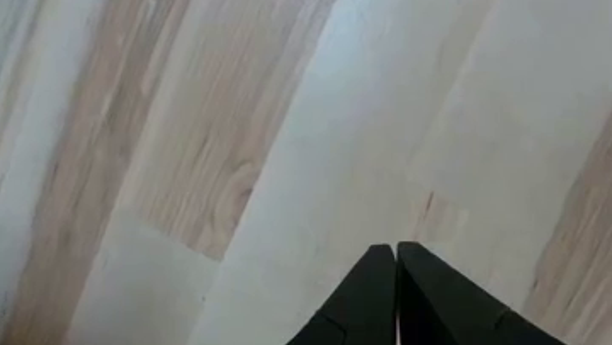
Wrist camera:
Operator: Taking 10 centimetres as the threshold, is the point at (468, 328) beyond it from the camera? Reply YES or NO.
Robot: NO
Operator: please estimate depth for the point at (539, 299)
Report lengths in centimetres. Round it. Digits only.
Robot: 17
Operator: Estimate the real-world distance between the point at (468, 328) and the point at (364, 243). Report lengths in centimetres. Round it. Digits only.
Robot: 11
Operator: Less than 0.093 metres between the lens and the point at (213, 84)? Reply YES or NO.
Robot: NO
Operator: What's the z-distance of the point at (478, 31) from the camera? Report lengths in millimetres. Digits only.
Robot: 162
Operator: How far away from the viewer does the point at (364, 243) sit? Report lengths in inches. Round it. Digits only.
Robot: 7
